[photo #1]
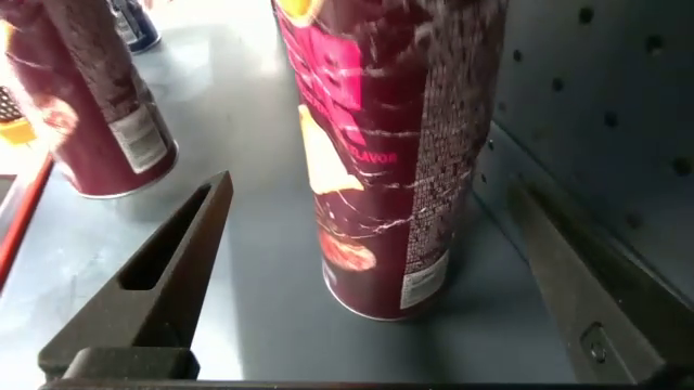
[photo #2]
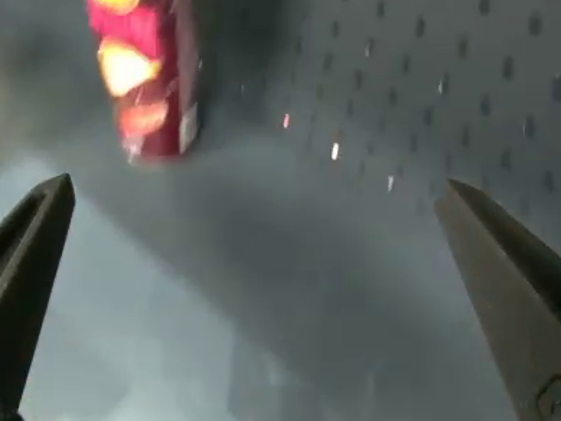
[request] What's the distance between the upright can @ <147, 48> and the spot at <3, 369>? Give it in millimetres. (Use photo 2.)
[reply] 253mm
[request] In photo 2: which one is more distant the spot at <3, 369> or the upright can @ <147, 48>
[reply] The upright can @ <147, 48>
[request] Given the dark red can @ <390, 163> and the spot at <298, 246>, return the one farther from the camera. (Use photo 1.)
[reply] The spot at <298, 246>
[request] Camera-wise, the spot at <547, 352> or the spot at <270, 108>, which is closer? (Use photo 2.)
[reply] The spot at <547, 352>
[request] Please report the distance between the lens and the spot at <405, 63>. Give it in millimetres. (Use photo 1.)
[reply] 77mm
